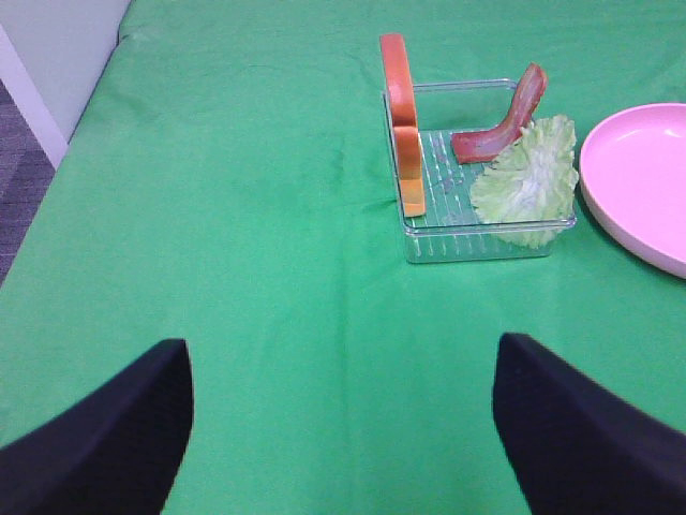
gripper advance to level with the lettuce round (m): 0.35
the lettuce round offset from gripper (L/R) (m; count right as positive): +0.17
